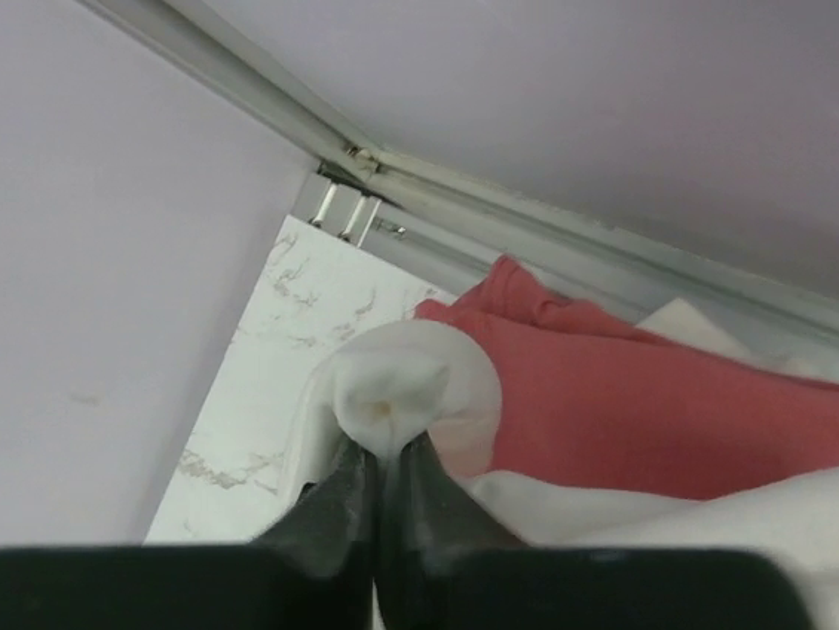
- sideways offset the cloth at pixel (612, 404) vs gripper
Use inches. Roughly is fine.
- That's 3 in to the right.
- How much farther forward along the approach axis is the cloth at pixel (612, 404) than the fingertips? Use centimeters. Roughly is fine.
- About 5 cm.
